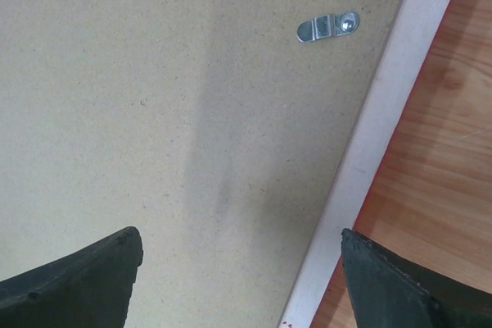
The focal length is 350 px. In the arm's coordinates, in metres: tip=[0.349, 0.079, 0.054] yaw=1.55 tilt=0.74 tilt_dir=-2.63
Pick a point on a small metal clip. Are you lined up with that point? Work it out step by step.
Small metal clip: pixel (330, 25)
Going straight down, the gripper lands at: (272, 214)
Error right in the picture ≈ 0.027 m
Error up in the picture ≈ 0.086 m
Picture right, in the arm's axes = (cos(yaw), sin(yaw)) = (cos(1.55), sin(1.55)) = (0.021, 1.000)
Picture up, in the arm's axes = (-sin(yaw), cos(yaw)) = (-1.000, 0.021)
Move = error right × picture right + error up × picture up = 0.027 × (0.021, 1.000) + 0.086 × (-1.000, 0.021) = (-0.085, 0.029) m
Goal = tip + move = (0.349, 0.079) + (-0.085, 0.029) = (0.264, 0.108) m
Distance to move = √((-0.085)² + 0.029²) = 0.090 m
Lined up (within 0.02 m)? 0.090 ≥ 0.02, so no
